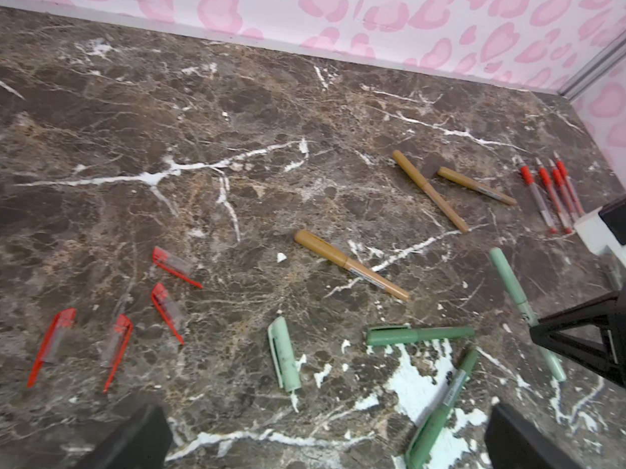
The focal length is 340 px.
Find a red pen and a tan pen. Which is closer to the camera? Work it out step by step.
Red pen: at (525, 172), depth ≈ 55.5 cm
Tan pen: at (307, 239), depth ≈ 34.7 cm
Comparison: 34.7 < 55.5
Answer: tan pen
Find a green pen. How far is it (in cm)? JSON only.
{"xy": [418, 452], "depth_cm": 29.6}
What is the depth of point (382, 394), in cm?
31.9
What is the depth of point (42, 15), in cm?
35.9
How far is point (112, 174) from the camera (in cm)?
31.4
